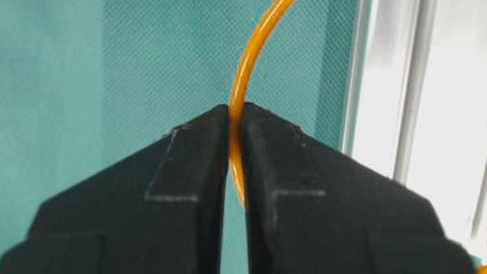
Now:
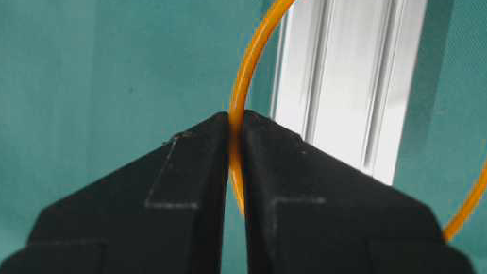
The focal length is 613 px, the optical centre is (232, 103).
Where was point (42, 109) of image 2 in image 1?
[42, 166]
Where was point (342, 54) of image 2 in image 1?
[444, 97]
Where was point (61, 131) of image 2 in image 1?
hidden
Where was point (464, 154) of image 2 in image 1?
out of view
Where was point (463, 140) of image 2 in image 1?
out of view
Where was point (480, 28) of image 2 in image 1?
out of view
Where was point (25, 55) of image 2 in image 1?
[15, 100]
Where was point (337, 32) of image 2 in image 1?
[437, 67]
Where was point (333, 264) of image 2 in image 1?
on the gripper
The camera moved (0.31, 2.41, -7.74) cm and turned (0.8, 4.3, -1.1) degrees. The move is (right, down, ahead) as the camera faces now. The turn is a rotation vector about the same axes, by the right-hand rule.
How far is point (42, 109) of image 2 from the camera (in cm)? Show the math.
Same point in image 1: (42, 166)
Lens distortion: small
Without the rotation = (42, 166) rotated by (-0.8, -4.3, 1.1) degrees = (-11, 172)
Shift in y = 172 - 109 = 63 px
Pixels from centre = 172 - 103 = 69 px
Depth = (focal length · move down - pixels from centre · move ahead) / shift = (613 · 2.41 - 69 · (-7.74)) / 63 = (1477.33 - (-534.06)) / 63 = 2011.39 / 63 = 31.9 cm
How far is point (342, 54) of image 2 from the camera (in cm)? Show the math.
Same point in image 1: (444, 97)
Lens distortion: small
Without the rotation = (444, 97) rotated by (-0.8, -4.3, 1.1) degrees = (394, 109)
Shift in y = 109 - 54 = 55 px
Pixels from centre = 109 - 103 = 6 px
Depth = (focal length · move down - pixels from centre · move ahead) / shift = (613 · 2.41 - 6 · (-7.74)) / 55 = (1477.33 - (-46.44)) / 55 = 1523.77 / 55 = 27.7 cm
